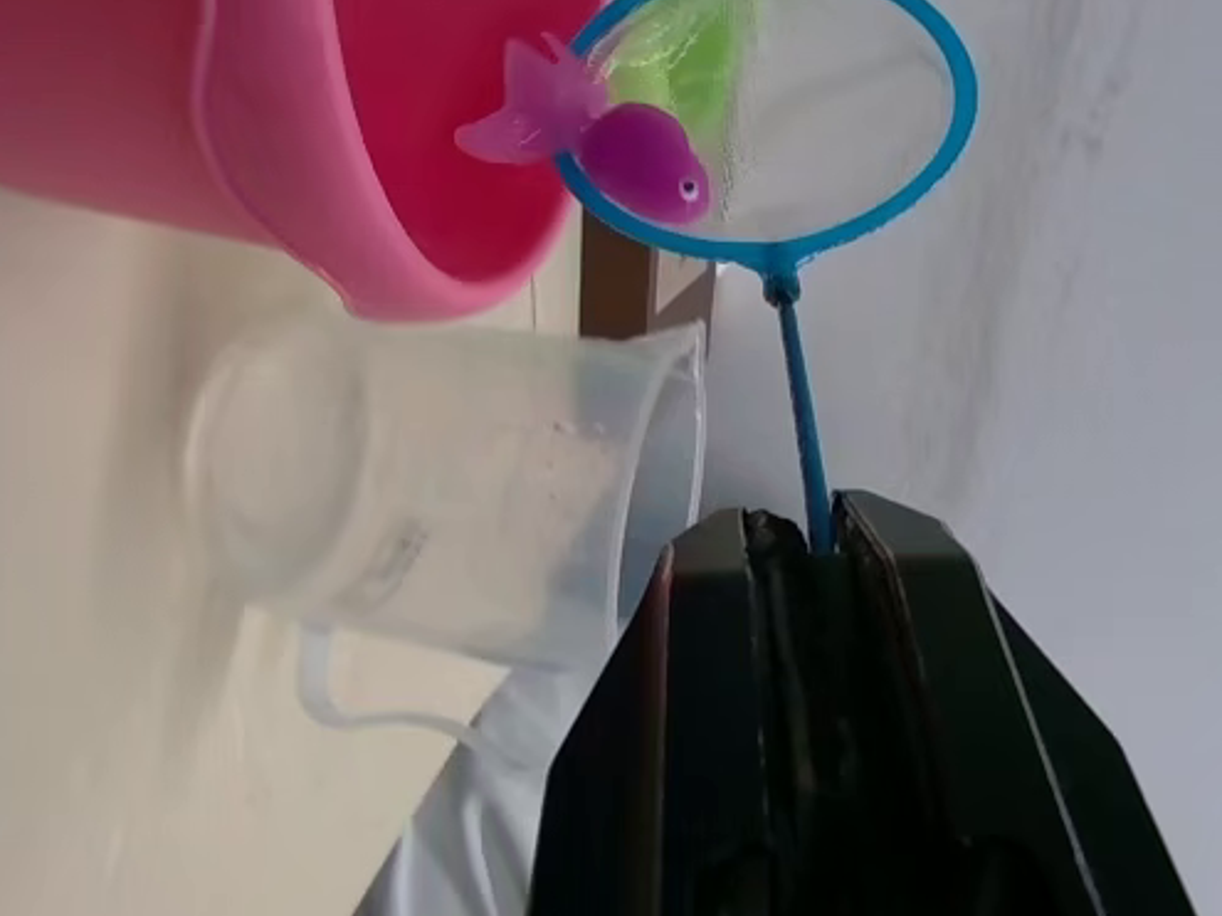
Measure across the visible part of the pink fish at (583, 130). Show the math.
True size ≈ 3.9 cm
Opposite edges: (504, 91), (710, 193)
Apparent size = √((710 - 504)² + (193 - 91)²) = 230 px
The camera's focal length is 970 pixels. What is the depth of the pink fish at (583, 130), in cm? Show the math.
Distance from the camera = focal length · true size / apparent size = 970 · 3.9 / 230 = 16.4 cm
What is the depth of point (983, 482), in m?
0.804
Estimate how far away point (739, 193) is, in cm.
16.9
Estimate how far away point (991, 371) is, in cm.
77.8
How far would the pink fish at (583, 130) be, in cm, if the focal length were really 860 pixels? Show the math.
Distance from the camera = focal length · true size / apparent size = 860 · 3.9 / 230 = 14.6 cm
